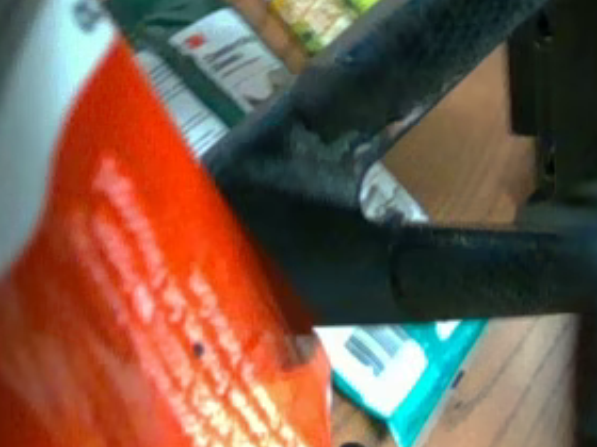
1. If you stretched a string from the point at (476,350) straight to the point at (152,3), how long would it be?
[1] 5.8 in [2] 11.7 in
[2]
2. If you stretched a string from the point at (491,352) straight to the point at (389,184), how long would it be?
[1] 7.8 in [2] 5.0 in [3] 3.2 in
[2]
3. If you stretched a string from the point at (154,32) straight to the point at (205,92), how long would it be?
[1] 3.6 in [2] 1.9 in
[2]
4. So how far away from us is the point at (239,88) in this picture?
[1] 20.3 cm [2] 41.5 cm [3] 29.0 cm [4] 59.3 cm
[2]
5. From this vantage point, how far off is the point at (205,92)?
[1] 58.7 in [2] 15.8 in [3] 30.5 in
[2]
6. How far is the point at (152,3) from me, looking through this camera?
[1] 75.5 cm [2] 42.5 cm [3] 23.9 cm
[2]
